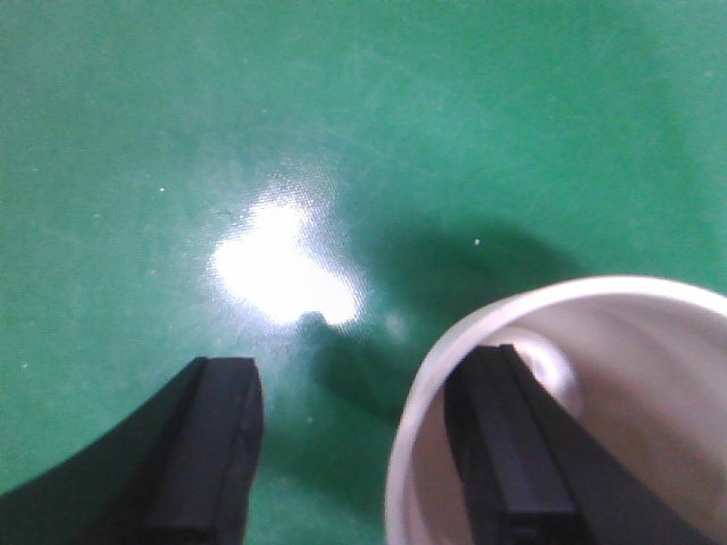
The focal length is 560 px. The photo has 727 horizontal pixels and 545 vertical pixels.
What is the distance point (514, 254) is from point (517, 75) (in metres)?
0.065

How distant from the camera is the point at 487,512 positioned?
82 mm

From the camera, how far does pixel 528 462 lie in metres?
0.079

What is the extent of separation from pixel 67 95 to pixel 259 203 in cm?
8.4

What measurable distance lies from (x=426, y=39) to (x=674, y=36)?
0.286 ft

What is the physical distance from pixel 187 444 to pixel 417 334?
124 millimetres

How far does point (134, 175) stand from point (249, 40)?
66 mm

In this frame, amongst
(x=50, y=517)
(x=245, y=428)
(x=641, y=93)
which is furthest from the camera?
(x=641, y=93)

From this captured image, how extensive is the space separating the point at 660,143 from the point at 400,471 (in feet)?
0.517

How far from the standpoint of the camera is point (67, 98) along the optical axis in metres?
0.212

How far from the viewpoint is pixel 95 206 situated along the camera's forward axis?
0.210m

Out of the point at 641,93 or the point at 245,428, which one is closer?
the point at 245,428

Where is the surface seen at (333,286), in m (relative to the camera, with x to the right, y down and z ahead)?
(-0.007, 0.014, 0.202)

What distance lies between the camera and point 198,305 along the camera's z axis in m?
0.205

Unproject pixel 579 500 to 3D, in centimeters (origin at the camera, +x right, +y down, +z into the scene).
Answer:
(2.8, 3.1, 7.0)

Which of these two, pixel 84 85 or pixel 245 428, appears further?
pixel 84 85

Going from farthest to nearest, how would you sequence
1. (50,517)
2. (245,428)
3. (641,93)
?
(641,93) > (245,428) > (50,517)

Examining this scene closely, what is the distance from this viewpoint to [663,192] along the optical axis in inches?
7.79

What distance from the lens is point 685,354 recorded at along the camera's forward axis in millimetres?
119

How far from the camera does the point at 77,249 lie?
0.687 feet

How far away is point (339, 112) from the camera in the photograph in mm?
205

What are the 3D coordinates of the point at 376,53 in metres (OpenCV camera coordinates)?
(0.009, -0.071, 0.206)

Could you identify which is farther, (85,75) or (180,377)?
(85,75)
